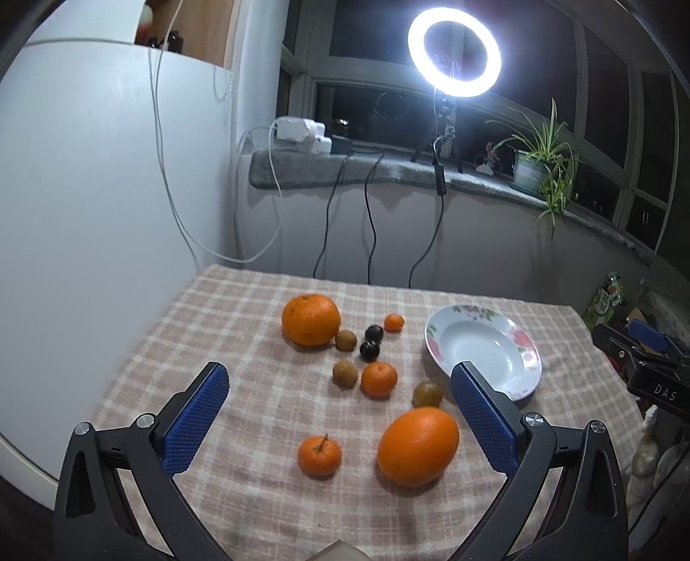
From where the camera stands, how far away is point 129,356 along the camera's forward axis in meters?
0.26

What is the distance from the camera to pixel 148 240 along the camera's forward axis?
0.30m

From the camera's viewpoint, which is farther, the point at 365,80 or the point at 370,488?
the point at 365,80

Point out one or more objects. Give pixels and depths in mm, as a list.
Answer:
- stemmed tangerine (319,456): 184 mm
- small mandarin (378,379): 261 mm
- checked tablecloth (258,388): 263 mm
- tiny mandarin (393,323): 359 mm

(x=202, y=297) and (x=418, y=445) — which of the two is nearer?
(x=418, y=445)

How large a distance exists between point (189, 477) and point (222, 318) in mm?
231

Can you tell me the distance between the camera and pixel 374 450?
0.21 m

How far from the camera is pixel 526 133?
39.11 inches

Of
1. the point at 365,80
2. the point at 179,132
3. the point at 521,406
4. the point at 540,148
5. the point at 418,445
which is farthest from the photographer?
the point at 365,80

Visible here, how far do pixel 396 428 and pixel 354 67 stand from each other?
4.416 ft

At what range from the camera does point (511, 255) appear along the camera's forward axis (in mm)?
594

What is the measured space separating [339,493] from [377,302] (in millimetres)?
293

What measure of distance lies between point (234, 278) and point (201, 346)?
0.16m

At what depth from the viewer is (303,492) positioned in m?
0.17

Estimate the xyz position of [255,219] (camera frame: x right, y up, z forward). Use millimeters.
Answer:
(-199, 160, 592)

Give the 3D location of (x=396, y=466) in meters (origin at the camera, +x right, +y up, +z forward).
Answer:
(0.044, -0.140, 0.169)

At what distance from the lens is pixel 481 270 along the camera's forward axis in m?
0.63

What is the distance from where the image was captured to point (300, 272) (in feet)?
2.17
